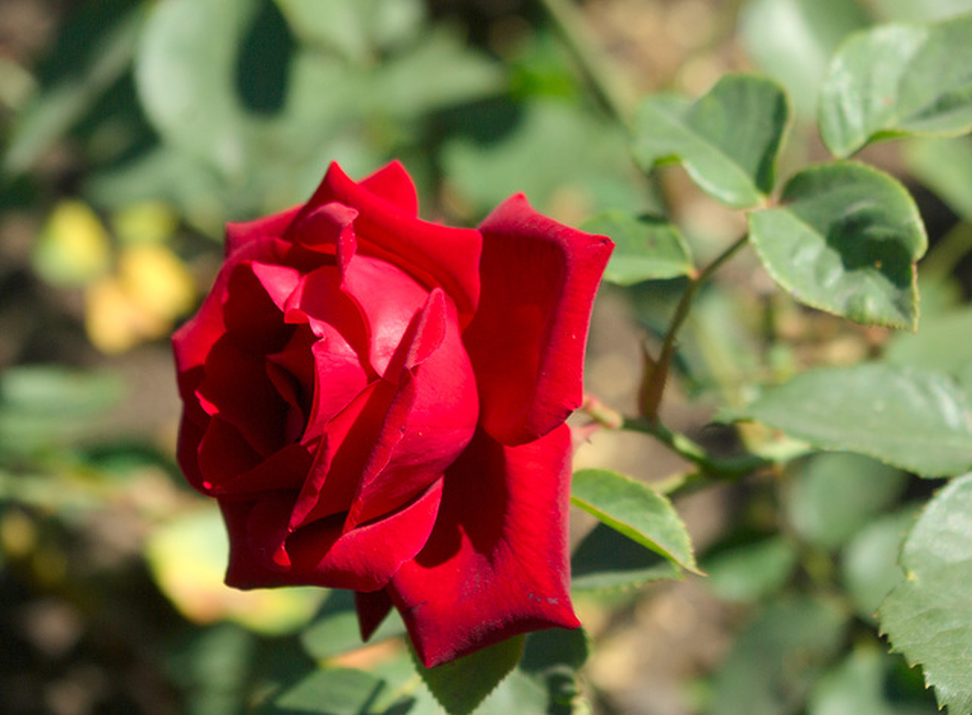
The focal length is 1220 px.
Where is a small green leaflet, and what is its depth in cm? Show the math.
Position in the image: (845, 243)
Endpoints: (781, 199), (916, 293)
Size in the image = √((916 − 781)² + (293 − 199)²) = 165 px
Physical size ≈ 3.1 cm
Depth = focal length × physical size ÷ size in the image = 1220 × 3.1 ÷ 165 = 22.9 cm
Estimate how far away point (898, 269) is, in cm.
22.2
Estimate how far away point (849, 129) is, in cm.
24.9
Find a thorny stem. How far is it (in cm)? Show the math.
Position in the image: (673, 333)
Endpoints: (641, 413), (744, 234)
Size in the image = √((744 − 641)² + (413 − 234)²) = 207 px
Physical size ≈ 4.2 cm
Depth = focal length × physical size ÷ size in the image = 1220 × 4.2 ÷ 207 = 24.8 cm
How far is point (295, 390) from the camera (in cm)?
21.6
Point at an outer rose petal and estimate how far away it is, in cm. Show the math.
Position in the image: (533, 319)
Endpoints: (521, 444), (542, 216)
Size in the image = √((542 − 521)² + (444 − 216)²) = 229 px
Physical size ≈ 4.1 cm
Depth = focal length × physical size ÷ size in the image = 1220 × 4.1 ÷ 229 = 21.8 cm
